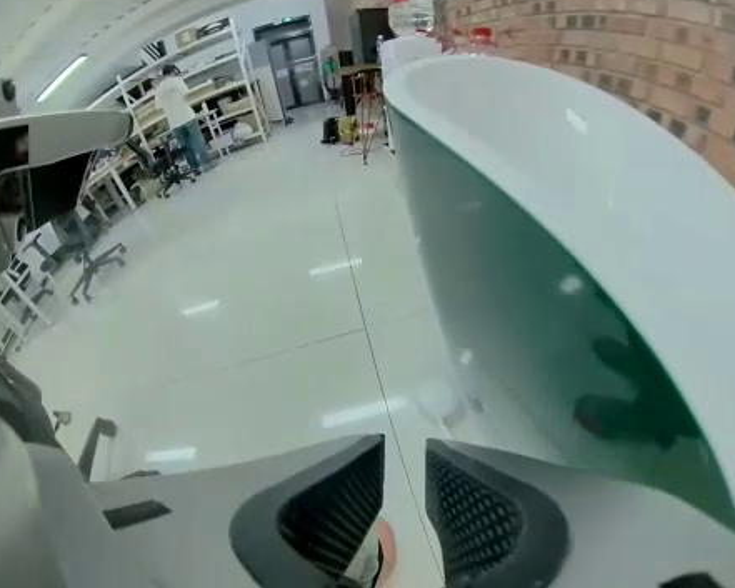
- Depth of the point at 225,205 minus depth of the point at 244,408 in inches? Number only.
= 48.6
- How far is it from the point at 290,362 over to the point at 407,307 in inches? Number only.
= 16.6
- Can you tell how far the point at 330,252 is from the camera in inches? Number only.
= 45.4
- From the camera's point of view, is the point at 290,362 more than 50 inches away? True or false?
= false
- the camera and the point at 332,207 less than 40 inches apart? True or false?
= false
